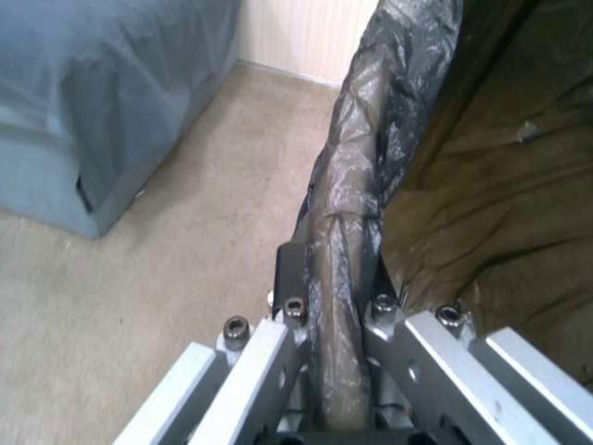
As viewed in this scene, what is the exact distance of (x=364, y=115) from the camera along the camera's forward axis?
0.454 feet

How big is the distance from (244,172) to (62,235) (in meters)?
0.37

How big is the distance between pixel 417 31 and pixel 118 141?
432mm

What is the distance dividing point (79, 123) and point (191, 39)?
1.006 ft

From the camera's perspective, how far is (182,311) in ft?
1.62

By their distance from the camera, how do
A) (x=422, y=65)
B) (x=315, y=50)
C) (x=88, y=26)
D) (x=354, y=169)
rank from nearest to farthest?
(x=354, y=169)
(x=422, y=65)
(x=88, y=26)
(x=315, y=50)

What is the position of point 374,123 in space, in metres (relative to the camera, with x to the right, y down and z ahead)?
(0.037, -0.035, 0.137)

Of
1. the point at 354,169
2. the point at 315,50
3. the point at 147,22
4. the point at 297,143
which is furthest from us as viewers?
the point at 315,50

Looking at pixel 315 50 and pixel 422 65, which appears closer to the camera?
pixel 422 65

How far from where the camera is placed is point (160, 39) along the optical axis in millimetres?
510

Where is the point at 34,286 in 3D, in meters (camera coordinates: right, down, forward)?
(-0.411, 0.071, 0.481)

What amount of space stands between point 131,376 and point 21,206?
0.34m

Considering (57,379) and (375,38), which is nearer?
(375,38)

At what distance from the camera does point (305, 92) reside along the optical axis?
1.06 m

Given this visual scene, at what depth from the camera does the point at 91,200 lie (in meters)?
0.43

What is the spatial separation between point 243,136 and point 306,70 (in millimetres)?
410

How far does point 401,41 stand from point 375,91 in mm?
29

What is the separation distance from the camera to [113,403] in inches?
15.68

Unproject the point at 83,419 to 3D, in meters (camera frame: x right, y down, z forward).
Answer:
(-0.266, 0.183, 0.382)

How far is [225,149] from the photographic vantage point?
784 millimetres

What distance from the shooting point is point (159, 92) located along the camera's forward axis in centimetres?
50.0

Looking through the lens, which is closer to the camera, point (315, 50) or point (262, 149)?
point (262, 149)

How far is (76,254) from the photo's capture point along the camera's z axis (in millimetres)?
530
